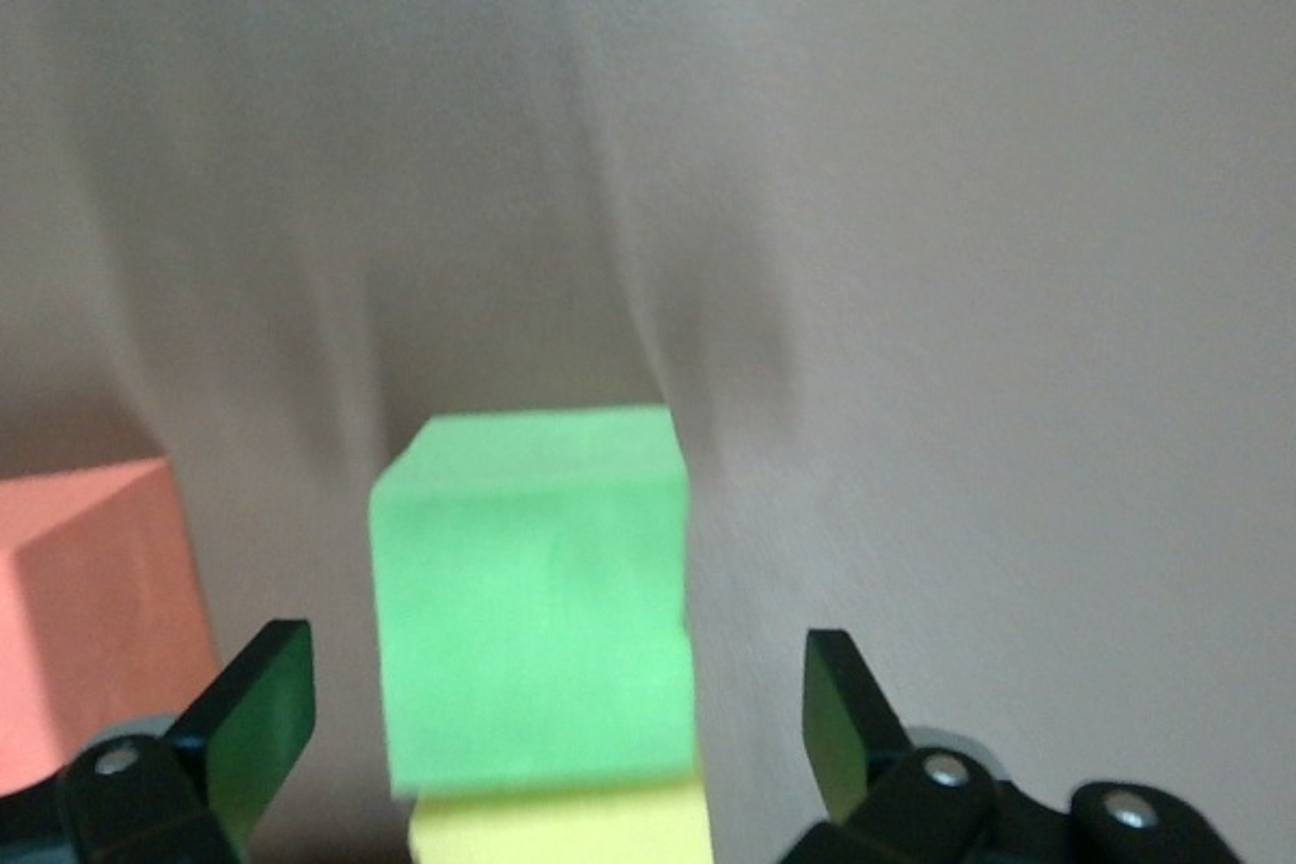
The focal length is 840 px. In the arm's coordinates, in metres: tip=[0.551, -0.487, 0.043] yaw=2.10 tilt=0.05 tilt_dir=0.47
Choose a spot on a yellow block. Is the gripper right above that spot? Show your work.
Yellow block: at (637, 821)
Spot straight below the gripper: (560, 671)
Offset right in the picture: about 0.014 m
Offset up in the picture: about -0.026 m
Picture right, in the arm's axes = (cos(yaw), sin(yaw)) = (cos(2.10), sin(2.10)) = (-0.505, 0.863)
Picture up, in the arm's axes = (-sin(yaw), cos(yaw)) = (-0.863, -0.505)
Move = offset right * picture right + offset up * picture up = 0.014 * (-0.505, 0.863) + (-0.026) * (-0.863, -0.505) = (0.015, 0.025) m
Target = tip + move = (0.551, -0.487) + (0.015, 0.025) = (0.566, -0.462) m
Length of the move = sqrt(0.015^2 + 0.025^2) = 0.029 m
Lined up (within 0.02 m)? 0.029 >= 0.02, so no
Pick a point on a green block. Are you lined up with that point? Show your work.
Green block: at (527, 528)
Spot straight below the gripper: (560, 671)
Offset right in the picture: about -0.005 m
Offset up in the picture: about 0.033 m
Picture right, in the arm's axes = (cos(yaw), sin(yaw)) = (cos(2.10), sin(2.10)) = (-0.505, 0.863)
Picture up, in the arm's axes = (-sin(yaw), cos(yaw)) = (-0.863, -0.505)
Move = offset right * picture right + offset up * picture up = -0.005 * (-0.505, 0.863) + 0.033 * (-0.863, -0.505) = (-0.026, -0.021) m
Target = tip + move = (0.551, -0.487) + (-0.026, -0.021) = (0.525, -0.508) m
Length of the move = sqrt((-0.026)^2 + (-0.021)^2) = 0.033 m
Lined up (within 0.02 m)? 0.033 >= 0.02, so no
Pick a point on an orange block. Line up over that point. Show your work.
Orange block: at (61, 617)
Spot straight below the gripper: (560, 671)
Offset right in the picture: about -0.100 m
Offset up in the picture: about 0.011 m
Picture right, in the arm's axes = (cos(yaw), sin(yaw)) = (cos(2.10), sin(2.10)) = (-0.505, 0.863)
Picture up, in the arm's axes = (-sin(yaw), cos(yaw)) = (-0.863, -0.505)
Move = offset right * picture right + offset up * picture up = -0.100 * (-0.505, 0.863) + 0.011 * (-0.863, -0.505) = (0.041, -0.092) m
Target = tip + move = (0.551, -0.487) + (0.041, -0.092) = (0.592, -0.579) m
Length of the move = sqrt(0.041^2 + (-0.092)^2) = 0.101 m
Lined up already (within 0.02 m)? 0.101 >= 0.02, so no
